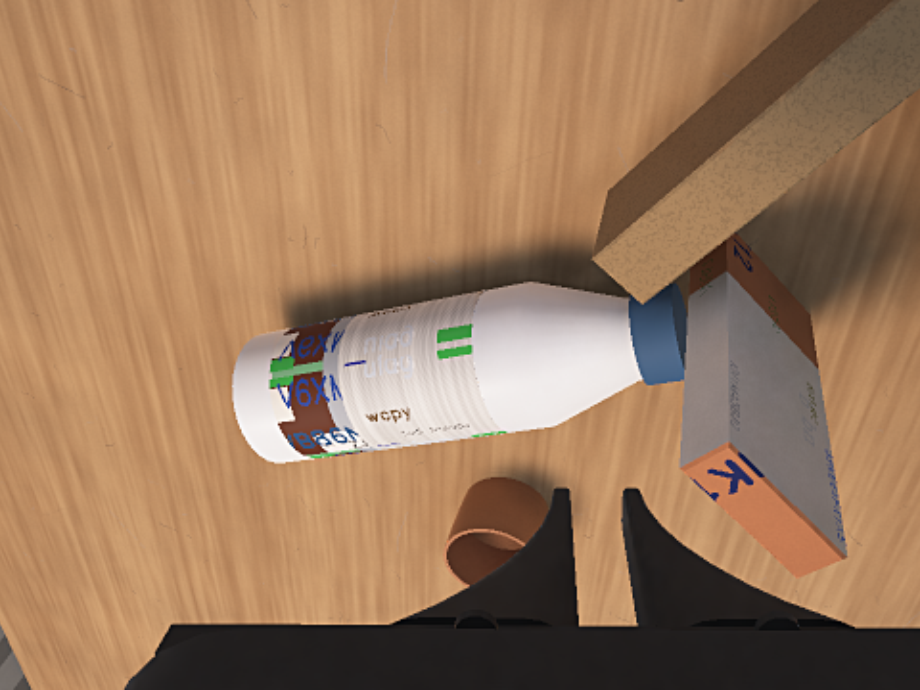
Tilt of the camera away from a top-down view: 39 deg
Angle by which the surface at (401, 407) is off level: 9 deg
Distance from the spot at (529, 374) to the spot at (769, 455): 3.3 inches
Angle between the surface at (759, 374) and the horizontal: 90 deg
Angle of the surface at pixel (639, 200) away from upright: 0 deg
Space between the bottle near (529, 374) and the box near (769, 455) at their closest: 0.2 inches
